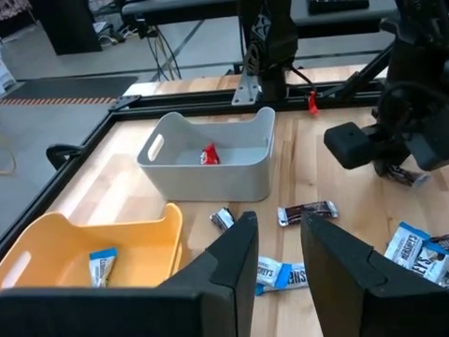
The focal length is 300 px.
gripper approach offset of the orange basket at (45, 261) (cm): 22.0
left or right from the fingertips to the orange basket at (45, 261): left
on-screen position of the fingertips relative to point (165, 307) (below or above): above
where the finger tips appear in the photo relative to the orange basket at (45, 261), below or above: above
